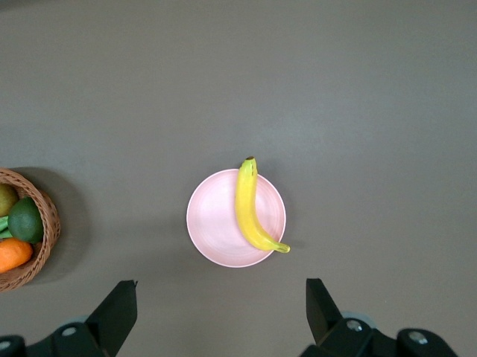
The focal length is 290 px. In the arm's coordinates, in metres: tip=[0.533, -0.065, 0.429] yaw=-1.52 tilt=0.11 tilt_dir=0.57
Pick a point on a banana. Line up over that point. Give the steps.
Banana: at (253, 208)
Going straight down, the gripper lands at: (244, 205)
Error right in the picture ≈ 0.018 m
Error up in the picture ≈ -0.007 m
Picture right, in the arm's axes = (cos(yaw), sin(yaw)) = (cos(-1.52), sin(-1.52)) = (0.051, -0.999)
Picture up, in the arm's axes = (-sin(yaw), cos(yaw)) = (0.999, 0.051)
Move = error right · picture right + error up · picture up = 0.018 · (0.051, -0.999) + (-0.007) · (0.999, 0.051) = (-0.006, -0.018) m
Goal = tip + move = (0.533, -0.065) + (-0.006, -0.018) = (0.527, -0.083) m
Length of the move = √((-0.006)² + (-0.018)²) = 0.019 m
Lined up before moving (within 0.02 m)? 0.019 < 0.02, so yes
